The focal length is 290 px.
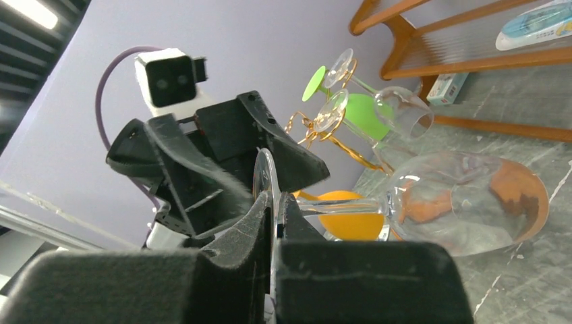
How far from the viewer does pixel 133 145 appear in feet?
0.948

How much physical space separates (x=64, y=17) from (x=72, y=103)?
2.737m

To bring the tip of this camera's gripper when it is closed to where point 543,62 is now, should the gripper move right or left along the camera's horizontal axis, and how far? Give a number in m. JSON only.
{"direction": "right", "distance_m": 0.335}

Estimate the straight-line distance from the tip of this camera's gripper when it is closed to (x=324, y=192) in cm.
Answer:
77.8

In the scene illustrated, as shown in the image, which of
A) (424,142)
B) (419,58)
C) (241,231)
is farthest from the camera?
(424,142)

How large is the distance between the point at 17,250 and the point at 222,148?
14.423ft

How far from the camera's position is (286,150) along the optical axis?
0.726 feet

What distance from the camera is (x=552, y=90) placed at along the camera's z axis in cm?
51.5

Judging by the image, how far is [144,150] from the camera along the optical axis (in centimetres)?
29.0

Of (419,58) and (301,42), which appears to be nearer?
(419,58)

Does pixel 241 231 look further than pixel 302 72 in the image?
No

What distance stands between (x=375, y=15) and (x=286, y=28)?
0.892 feet

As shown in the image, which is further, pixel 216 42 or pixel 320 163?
pixel 216 42

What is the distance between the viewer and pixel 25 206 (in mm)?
787

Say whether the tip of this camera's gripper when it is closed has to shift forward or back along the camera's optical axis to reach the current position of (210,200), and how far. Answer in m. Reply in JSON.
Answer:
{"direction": "forward", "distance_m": 0.063}

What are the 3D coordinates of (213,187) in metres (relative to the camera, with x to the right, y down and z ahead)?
(-0.054, 0.018, 0.202)

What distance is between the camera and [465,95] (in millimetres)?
694

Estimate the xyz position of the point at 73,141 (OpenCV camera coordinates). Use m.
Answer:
(-0.598, -0.052, 0.793)

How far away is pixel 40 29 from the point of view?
2528 mm

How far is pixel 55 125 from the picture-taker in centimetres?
78.1

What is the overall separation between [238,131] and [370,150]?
2.377 feet

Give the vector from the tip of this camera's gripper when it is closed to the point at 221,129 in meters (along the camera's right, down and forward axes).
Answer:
(-0.054, -0.045, 0.102)

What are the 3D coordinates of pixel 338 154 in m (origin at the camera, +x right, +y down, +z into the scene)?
(0.146, -0.017, 0.899)

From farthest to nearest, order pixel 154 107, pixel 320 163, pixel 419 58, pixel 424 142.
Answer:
pixel 424 142, pixel 419 58, pixel 154 107, pixel 320 163

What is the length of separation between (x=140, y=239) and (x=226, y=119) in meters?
0.780

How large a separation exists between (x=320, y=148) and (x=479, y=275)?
52.3 cm

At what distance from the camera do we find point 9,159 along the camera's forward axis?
780 mm
